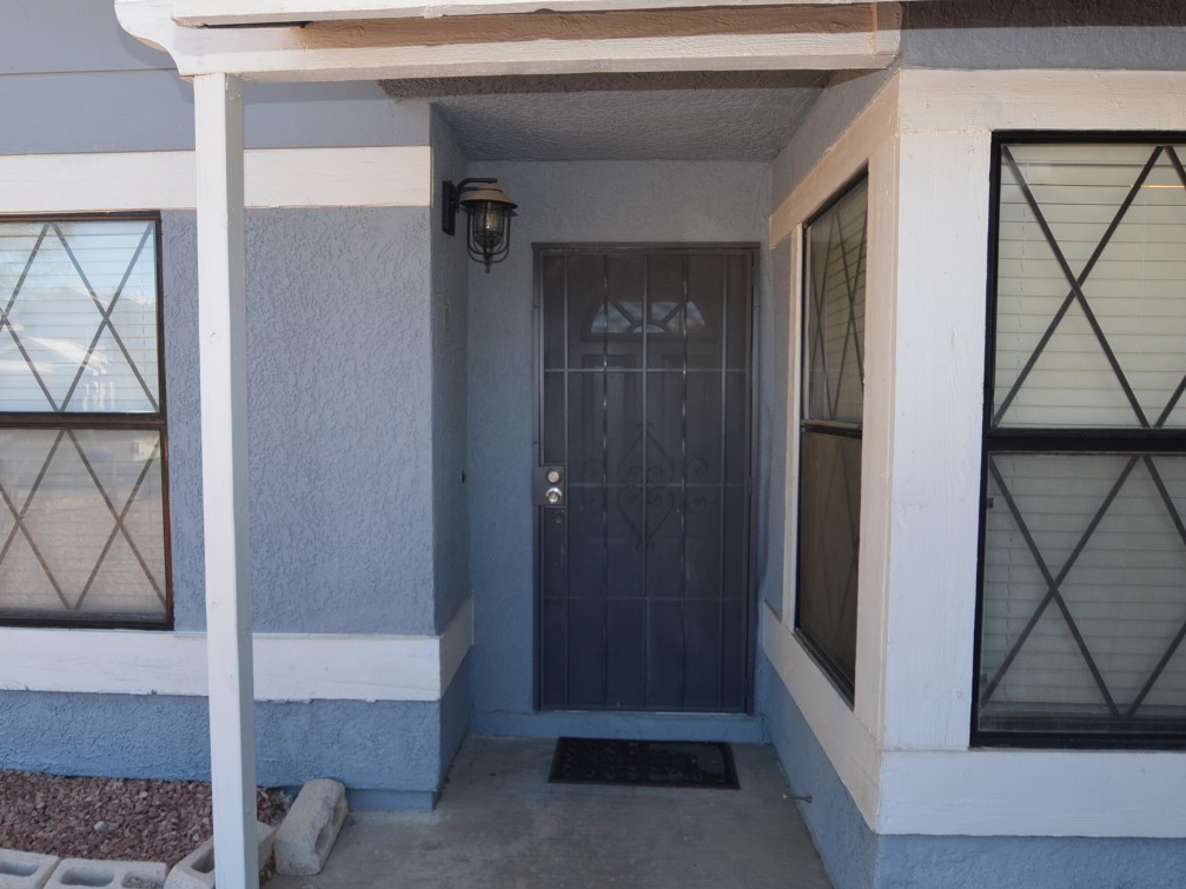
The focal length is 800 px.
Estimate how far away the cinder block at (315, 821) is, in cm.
277.0
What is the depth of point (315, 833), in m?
2.711
